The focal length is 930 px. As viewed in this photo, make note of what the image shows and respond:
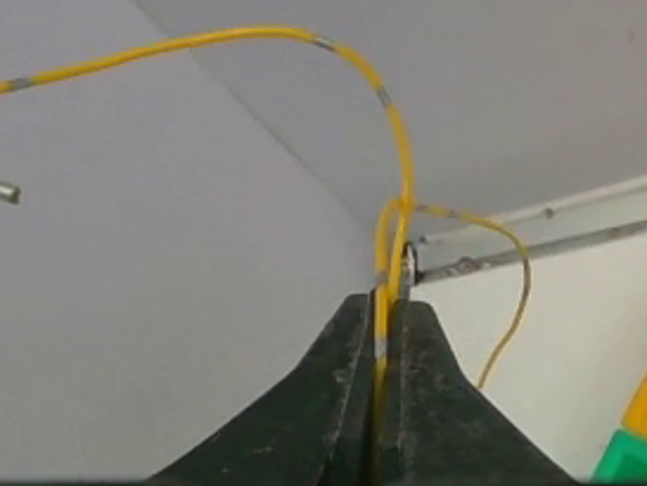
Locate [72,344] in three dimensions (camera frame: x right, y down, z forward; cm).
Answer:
(-9.7, 3.9, 37.5)

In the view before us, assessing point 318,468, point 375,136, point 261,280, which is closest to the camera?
point 318,468

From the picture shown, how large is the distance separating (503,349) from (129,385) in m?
0.268

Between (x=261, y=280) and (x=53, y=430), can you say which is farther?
(x=261, y=280)

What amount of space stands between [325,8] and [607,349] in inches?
10.35

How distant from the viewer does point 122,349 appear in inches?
15.76

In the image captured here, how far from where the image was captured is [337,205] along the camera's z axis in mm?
623

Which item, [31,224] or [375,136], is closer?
[31,224]

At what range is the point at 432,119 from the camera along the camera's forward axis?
552mm

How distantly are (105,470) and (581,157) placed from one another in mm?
355

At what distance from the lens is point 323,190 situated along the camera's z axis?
60.9 cm

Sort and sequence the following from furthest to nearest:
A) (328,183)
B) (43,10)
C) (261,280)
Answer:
(328,183) > (261,280) > (43,10)

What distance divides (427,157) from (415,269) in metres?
0.101

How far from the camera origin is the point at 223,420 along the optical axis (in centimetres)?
45.3

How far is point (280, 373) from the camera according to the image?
51.0 cm

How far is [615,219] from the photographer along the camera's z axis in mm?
595

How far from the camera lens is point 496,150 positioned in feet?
1.895

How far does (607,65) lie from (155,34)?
0.244 m

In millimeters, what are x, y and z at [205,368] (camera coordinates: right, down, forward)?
(-55, 59, 448)

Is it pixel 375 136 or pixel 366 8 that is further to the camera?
pixel 375 136

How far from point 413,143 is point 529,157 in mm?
77

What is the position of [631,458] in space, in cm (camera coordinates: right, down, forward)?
(14.9, 10.4, 43.7)

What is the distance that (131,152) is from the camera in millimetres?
439
